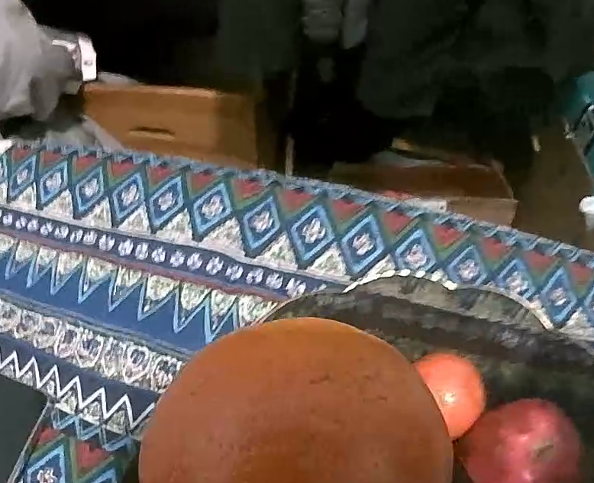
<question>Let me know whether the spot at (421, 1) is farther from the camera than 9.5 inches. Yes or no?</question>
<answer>Yes</answer>
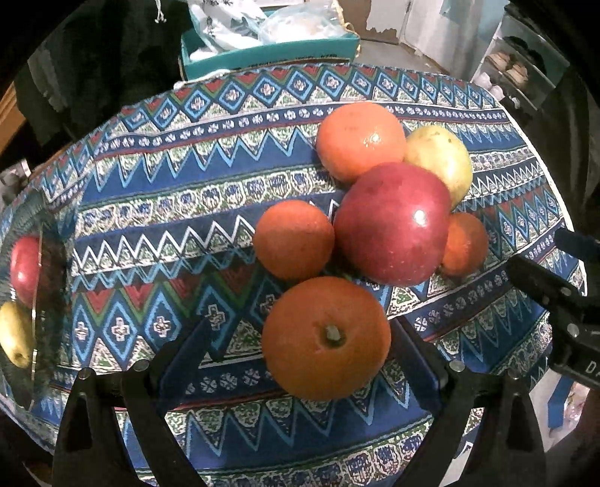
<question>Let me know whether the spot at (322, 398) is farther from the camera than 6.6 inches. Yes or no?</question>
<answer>No</answer>
